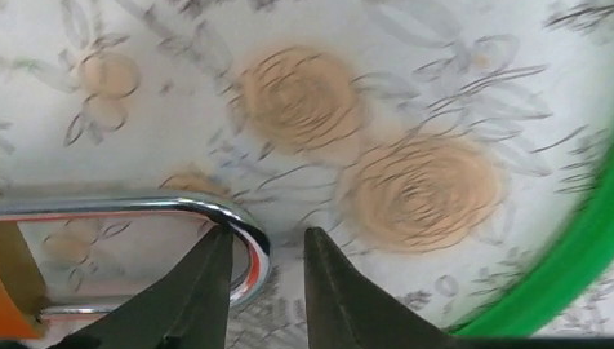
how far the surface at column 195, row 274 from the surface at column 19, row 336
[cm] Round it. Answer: 9 cm
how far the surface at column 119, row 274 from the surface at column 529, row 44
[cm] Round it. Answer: 12 cm
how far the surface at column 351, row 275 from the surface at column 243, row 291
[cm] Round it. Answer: 6 cm
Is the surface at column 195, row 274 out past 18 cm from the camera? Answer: No
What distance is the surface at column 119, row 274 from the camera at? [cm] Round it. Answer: 16 cm
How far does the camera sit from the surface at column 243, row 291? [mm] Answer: 163 mm
